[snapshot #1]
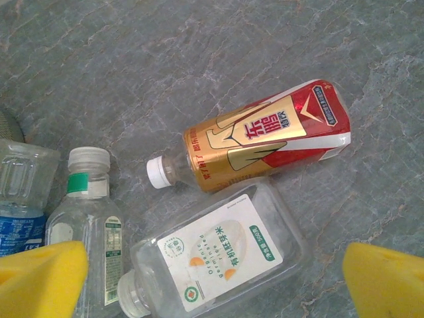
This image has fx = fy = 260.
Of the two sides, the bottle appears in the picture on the left.
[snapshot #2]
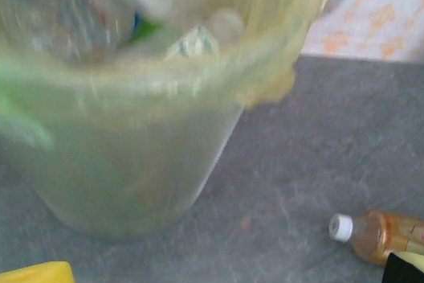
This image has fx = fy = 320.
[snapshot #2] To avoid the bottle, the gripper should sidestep left.
